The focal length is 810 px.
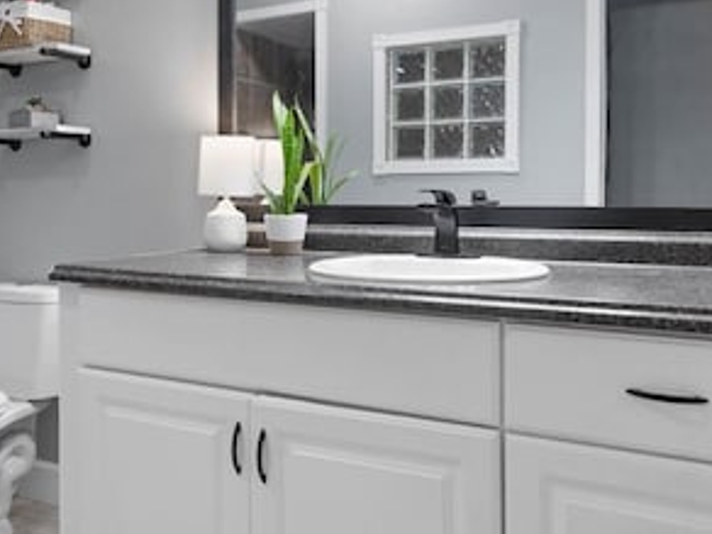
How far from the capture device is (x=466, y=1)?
1.88 m

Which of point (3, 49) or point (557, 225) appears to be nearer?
point (557, 225)

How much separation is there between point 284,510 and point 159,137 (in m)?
1.28

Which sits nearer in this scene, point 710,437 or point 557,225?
point 710,437

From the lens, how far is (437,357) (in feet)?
4.32

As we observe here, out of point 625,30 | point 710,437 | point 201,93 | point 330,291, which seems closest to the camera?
point 710,437

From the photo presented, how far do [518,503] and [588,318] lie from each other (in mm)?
306

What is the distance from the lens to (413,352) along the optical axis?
1.34 meters

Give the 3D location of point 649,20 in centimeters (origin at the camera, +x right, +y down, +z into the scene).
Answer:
(62, -52, 172)

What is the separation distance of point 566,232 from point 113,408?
1.04 metres

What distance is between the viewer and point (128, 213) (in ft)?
7.96

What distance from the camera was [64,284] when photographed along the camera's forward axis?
169 centimetres

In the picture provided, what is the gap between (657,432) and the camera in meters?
1.18

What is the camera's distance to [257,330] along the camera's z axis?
1.47m

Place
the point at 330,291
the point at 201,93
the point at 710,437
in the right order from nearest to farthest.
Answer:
the point at 710,437
the point at 330,291
the point at 201,93

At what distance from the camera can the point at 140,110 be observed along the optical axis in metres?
2.37

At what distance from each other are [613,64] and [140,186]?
4.55 feet

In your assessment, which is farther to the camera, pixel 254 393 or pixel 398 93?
pixel 398 93

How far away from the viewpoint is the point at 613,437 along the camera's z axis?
47.5 inches

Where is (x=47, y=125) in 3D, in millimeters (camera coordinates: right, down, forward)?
(-956, -437, 2389)

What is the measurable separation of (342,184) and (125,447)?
0.85 meters

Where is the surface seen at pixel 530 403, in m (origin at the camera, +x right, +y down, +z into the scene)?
(0.26, 0.20, 1.26)

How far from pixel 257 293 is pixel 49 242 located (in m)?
1.42
